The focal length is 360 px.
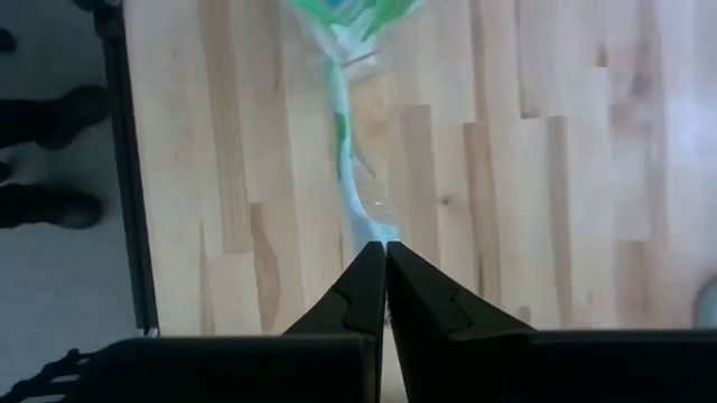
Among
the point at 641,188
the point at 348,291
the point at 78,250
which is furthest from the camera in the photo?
the point at 78,250

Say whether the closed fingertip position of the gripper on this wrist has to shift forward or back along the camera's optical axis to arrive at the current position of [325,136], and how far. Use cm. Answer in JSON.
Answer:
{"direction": "forward", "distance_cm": 23.4}

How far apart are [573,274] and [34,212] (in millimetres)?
1436

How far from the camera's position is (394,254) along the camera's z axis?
9.7 centimetres

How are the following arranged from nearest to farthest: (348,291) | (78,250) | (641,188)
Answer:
(348,291) < (641,188) < (78,250)

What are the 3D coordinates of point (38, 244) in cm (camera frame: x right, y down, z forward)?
(-99.6, 14.4, 113.9)

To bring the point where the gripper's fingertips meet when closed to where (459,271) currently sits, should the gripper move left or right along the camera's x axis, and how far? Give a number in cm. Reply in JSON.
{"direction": "right", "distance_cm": 9.1}

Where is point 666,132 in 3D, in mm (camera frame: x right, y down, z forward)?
(305, -65, 355)

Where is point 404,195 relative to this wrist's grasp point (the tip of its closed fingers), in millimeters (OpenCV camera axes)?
(36, -22, 241)

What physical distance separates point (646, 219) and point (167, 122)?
47.3 centimetres

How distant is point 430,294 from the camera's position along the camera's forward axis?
0.074m

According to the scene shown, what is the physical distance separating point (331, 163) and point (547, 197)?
8.36 inches

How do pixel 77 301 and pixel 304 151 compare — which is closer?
pixel 304 151

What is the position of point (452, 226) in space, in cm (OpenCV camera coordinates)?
(9.3, 2.7, 35.4)

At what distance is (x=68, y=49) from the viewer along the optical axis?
1.096 metres

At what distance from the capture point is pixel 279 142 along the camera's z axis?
0.342 metres

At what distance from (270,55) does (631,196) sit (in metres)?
0.374

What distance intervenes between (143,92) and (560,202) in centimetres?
40.8

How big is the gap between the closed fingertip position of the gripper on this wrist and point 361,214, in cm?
24.0

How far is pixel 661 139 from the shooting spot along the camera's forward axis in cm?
35.5

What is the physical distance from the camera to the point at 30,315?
115.8cm

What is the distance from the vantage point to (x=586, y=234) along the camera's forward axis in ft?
1.177

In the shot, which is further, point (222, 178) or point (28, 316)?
point (28, 316)

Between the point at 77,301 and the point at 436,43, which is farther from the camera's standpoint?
the point at 77,301

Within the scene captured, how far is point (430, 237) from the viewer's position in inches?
13.92

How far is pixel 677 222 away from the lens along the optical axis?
1.185 feet

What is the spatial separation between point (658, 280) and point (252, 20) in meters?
0.469
